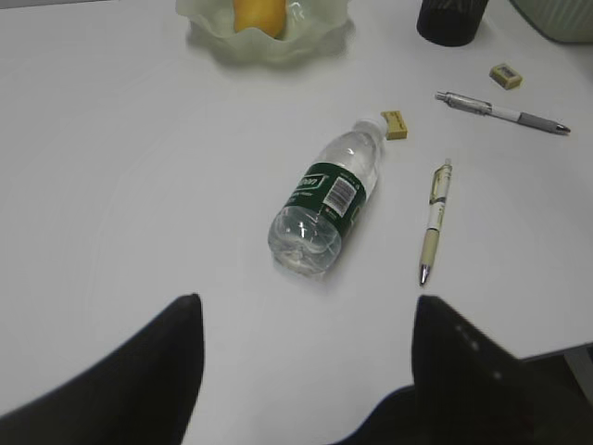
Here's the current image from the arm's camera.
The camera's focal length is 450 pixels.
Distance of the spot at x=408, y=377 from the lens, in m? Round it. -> roughly 0.33m
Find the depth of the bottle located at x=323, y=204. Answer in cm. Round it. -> roughly 36cm
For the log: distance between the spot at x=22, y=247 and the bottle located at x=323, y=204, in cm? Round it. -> roughly 26cm
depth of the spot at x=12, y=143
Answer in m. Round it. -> roughly 0.46m
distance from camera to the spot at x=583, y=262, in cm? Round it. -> roughly 40cm
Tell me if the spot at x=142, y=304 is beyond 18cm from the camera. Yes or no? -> yes
